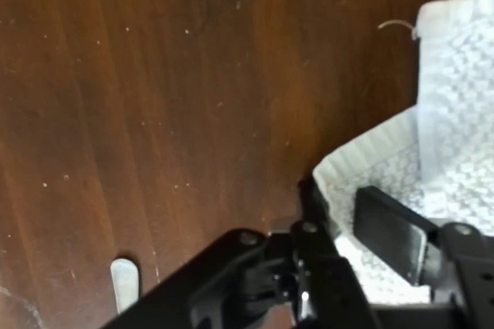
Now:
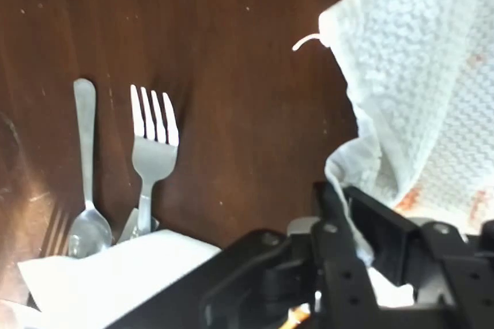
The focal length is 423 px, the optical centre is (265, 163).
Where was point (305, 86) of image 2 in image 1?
hidden
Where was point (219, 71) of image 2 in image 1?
hidden
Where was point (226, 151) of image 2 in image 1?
out of view
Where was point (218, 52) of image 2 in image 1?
hidden
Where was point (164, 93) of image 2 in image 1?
hidden
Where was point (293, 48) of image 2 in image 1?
hidden
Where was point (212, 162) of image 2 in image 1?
out of view
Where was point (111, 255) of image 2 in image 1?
out of view
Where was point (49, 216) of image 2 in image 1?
out of view
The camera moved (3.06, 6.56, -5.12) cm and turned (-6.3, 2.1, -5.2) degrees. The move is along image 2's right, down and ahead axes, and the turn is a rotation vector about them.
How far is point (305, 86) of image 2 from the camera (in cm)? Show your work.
In image 1: hidden, so can't triangulate
Estimated depth ≈ 22.8 cm
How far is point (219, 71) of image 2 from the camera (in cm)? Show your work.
In image 1: hidden, so can't triangulate
Estimated depth ≈ 23.4 cm
